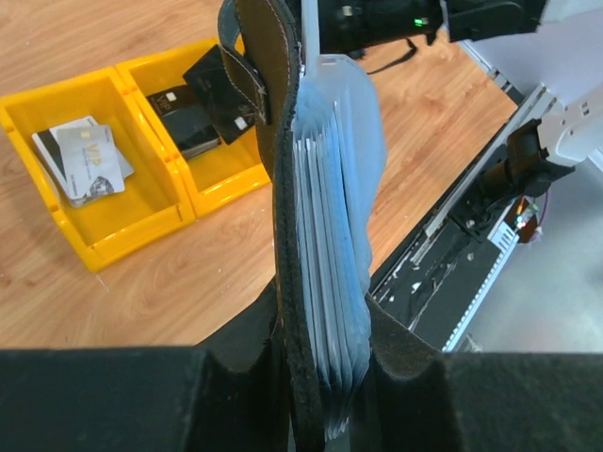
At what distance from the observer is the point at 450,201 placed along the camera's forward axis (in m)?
0.62

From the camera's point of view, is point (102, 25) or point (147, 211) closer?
point (147, 211)

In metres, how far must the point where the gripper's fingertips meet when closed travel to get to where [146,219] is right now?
0.33

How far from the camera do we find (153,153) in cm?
44.2

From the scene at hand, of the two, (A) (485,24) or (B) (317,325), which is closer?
(B) (317,325)

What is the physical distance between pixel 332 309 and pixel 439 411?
45 mm

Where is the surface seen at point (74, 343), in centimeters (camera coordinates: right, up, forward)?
(-22.8, -11.9, 42.0)

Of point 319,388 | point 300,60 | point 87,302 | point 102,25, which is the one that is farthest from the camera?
point 102,25

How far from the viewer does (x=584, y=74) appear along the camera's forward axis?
0.72 meters

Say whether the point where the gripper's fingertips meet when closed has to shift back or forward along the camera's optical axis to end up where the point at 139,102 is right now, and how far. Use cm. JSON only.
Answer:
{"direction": "forward", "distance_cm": 28.9}

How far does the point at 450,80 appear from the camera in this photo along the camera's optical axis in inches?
28.00

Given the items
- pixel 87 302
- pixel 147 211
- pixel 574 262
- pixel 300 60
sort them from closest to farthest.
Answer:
pixel 300 60 → pixel 87 302 → pixel 147 211 → pixel 574 262

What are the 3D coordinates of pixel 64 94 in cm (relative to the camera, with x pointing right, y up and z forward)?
(-24.4, 13.6, 43.3)

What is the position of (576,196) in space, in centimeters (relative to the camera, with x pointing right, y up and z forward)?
(50.7, 5.5, 71.6)

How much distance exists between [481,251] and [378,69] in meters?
0.34

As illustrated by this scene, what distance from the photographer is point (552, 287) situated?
2.054 feet

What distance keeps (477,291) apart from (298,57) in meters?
0.56

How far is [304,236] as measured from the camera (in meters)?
0.08

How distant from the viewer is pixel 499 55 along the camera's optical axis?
2.658 ft

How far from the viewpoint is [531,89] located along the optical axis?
2.666 feet

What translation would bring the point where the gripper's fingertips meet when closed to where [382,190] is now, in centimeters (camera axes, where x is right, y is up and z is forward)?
(11.0, 7.1, 44.0)

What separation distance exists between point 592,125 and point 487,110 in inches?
11.13

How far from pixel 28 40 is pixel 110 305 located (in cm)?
34.3

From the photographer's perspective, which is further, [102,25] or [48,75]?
[102,25]

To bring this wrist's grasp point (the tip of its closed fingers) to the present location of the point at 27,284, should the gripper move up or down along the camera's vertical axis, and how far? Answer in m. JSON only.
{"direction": "down", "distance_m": 0.040}

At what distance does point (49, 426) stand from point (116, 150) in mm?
492

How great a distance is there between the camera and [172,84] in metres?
0.52
